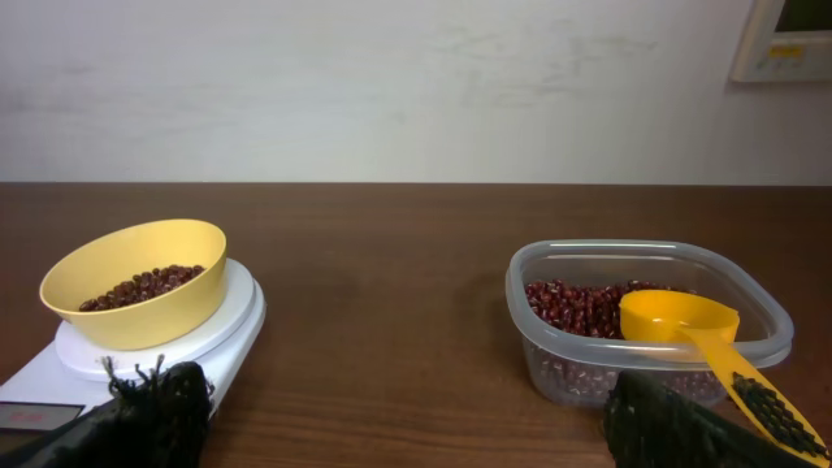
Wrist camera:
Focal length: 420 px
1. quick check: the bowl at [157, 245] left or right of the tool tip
left
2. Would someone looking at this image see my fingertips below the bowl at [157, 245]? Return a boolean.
true
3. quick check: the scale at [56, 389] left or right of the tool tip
left
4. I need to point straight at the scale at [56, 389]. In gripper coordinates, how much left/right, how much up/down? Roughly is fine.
left by 24 cm, down by 14 cm
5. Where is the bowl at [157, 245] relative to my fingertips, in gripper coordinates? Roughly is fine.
left by 22 cm, down by 9 cm, forward by 25 cm
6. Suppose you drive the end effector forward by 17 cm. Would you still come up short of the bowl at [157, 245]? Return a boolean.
true
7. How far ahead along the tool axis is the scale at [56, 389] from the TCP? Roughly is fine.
14 cm
